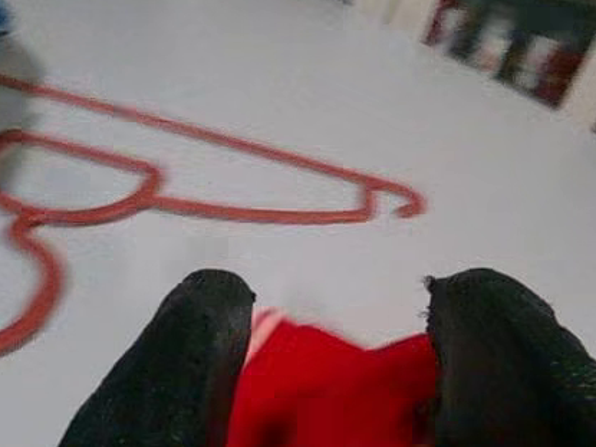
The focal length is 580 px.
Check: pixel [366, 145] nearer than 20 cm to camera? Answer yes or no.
No.
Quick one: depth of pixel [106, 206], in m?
0.236 m, roughly.
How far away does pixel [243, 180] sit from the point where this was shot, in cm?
About 29.1 cm from the camera.
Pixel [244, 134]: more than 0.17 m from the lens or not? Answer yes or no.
Yes.
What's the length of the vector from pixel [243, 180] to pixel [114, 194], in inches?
About 2.6 in.
